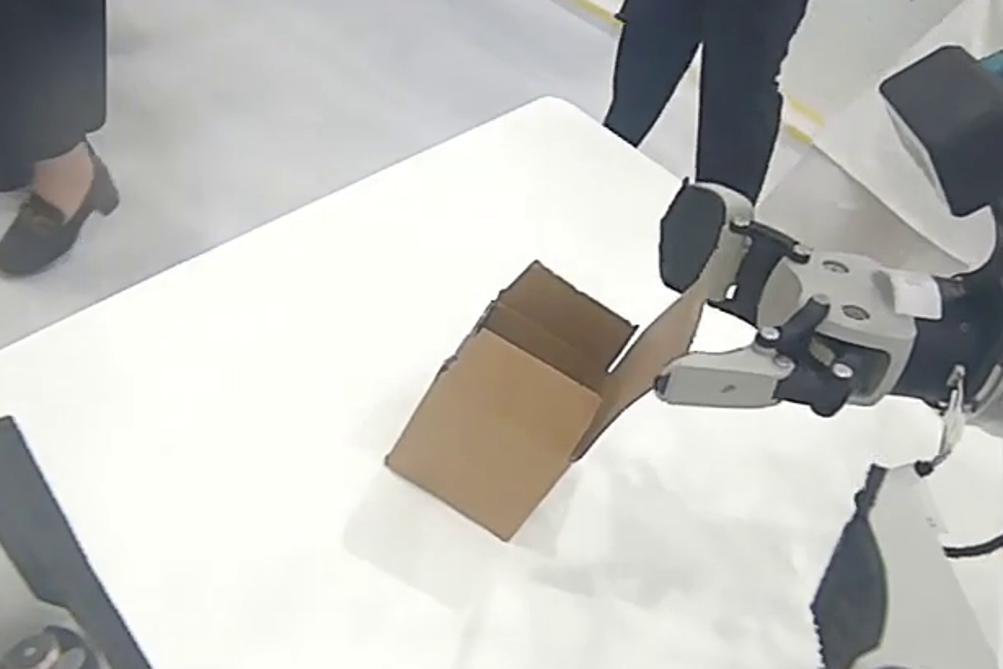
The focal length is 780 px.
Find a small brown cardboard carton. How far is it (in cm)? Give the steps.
Location: (550, 384)
Edge pixels: (479, 321), (603, 430)
Apparent span = sqrt((603 - 479)^2 + (430 - 321)^2) = 165 px
Real span: about 7.8 cm
Distance from the camera = focal length * real span / apparent span = 780 * 7.8 / 165 = 36.9 cm
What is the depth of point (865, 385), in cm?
33.3
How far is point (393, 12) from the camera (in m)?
2.419
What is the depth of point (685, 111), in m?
2.743
